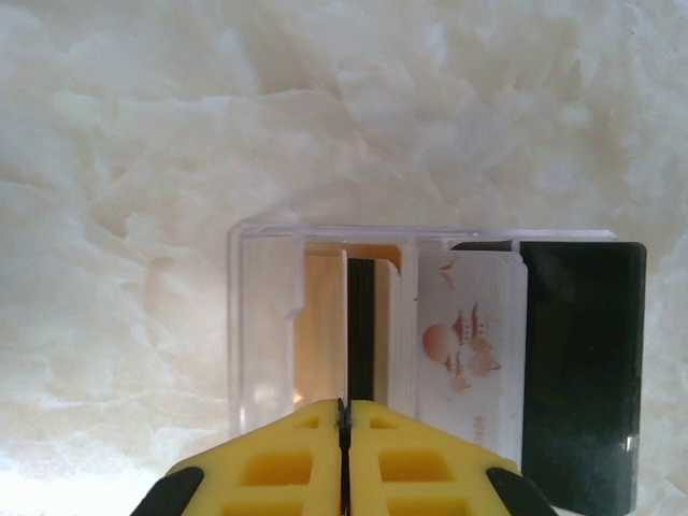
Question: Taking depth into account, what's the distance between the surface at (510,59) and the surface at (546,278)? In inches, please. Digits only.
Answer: 5

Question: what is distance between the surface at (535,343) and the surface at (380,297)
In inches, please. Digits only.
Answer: 2

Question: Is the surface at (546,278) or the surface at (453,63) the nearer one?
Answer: surface at (546,278)

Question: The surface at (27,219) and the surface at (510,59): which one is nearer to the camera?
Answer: surface at (27,219)

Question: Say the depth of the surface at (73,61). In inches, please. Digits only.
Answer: 6

